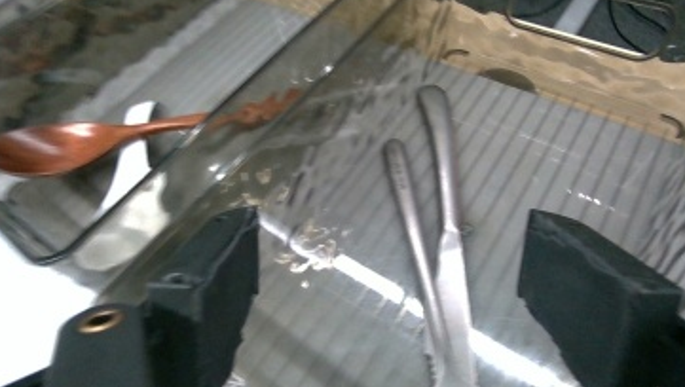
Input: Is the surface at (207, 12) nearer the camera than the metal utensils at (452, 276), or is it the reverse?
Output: The metal utensils at (452, 276).
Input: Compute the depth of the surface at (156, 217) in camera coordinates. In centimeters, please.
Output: Approx. 16.2cm.
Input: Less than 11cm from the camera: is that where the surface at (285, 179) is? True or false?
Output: False.
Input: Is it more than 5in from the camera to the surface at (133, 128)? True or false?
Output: True.
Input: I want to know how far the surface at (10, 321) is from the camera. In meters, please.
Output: Approx. 0.213m.
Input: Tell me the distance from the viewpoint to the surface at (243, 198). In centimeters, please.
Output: Approx. 17.0cm.
